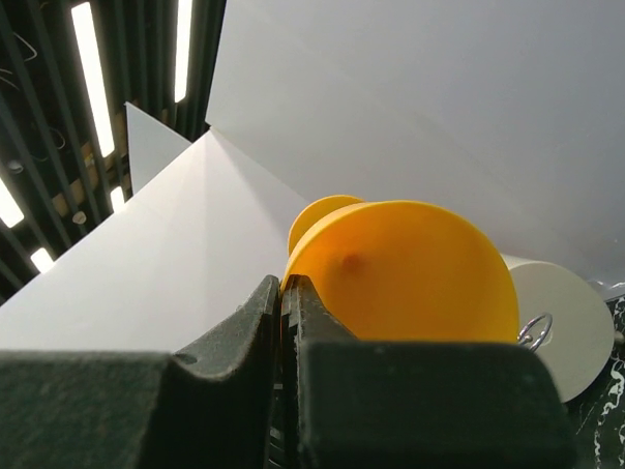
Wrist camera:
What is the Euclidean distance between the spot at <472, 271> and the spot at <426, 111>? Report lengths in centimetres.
66cm.
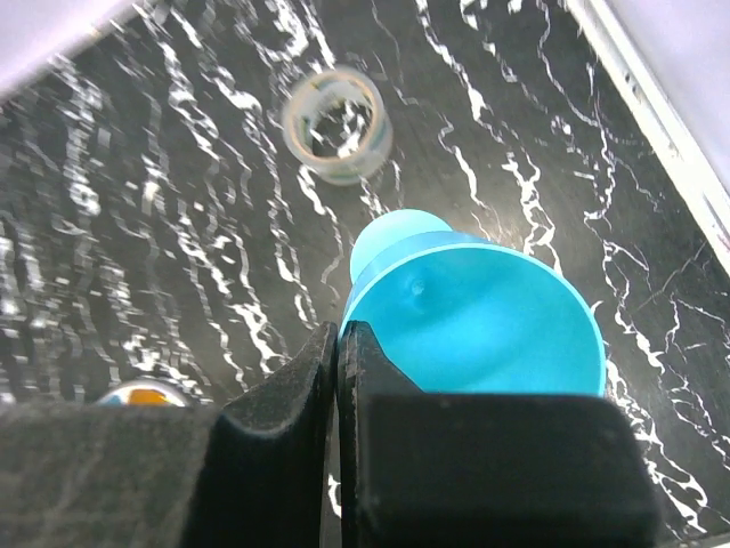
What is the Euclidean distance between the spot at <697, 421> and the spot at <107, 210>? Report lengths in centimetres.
60cm.
